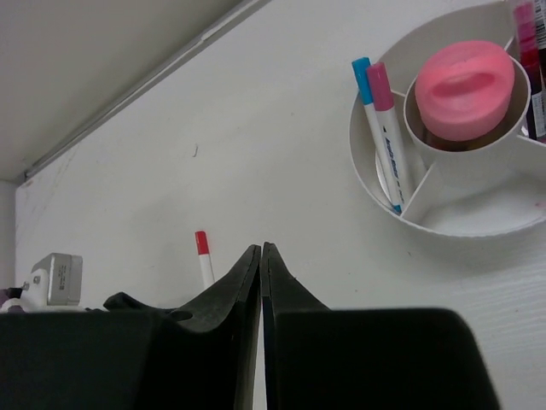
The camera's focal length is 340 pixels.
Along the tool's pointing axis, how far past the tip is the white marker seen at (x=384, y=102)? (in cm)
12.0

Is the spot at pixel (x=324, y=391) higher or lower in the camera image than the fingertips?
Lower.

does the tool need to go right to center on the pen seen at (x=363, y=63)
Yes.

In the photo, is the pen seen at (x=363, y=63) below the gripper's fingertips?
No.

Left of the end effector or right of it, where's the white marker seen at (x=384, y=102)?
right

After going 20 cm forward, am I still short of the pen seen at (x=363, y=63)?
No.

